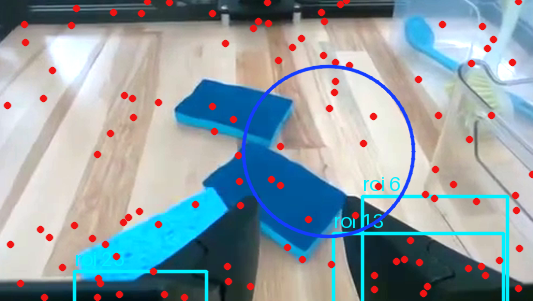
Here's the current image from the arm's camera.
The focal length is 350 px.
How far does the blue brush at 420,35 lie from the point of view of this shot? 43.8 centimeters
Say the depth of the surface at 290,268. 25.2 centimeters
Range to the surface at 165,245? 24.5 centimeters
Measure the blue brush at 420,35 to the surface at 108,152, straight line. 39.2 centimeters
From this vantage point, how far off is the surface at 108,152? 33.3 centimeters
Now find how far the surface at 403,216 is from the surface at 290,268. 10.8 centimeters
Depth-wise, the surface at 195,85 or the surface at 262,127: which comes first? The surface at 262,127
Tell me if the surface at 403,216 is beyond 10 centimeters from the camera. Yes
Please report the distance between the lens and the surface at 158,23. 54.6 centimeters
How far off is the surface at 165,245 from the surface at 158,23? 41.3 centimeters
